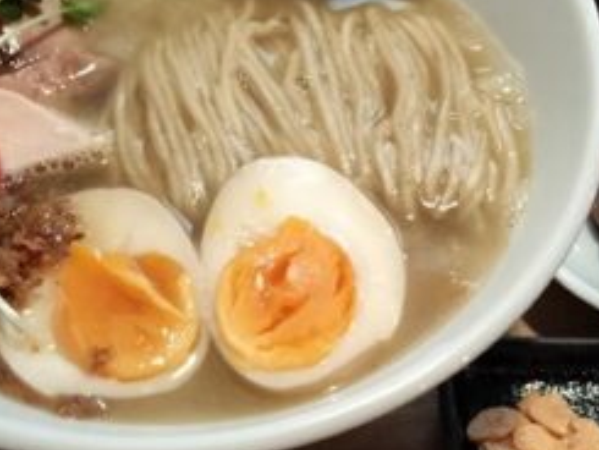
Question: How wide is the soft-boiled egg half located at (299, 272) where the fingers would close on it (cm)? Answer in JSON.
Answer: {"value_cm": 5}

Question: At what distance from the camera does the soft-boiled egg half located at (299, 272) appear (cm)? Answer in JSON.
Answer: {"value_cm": 37}

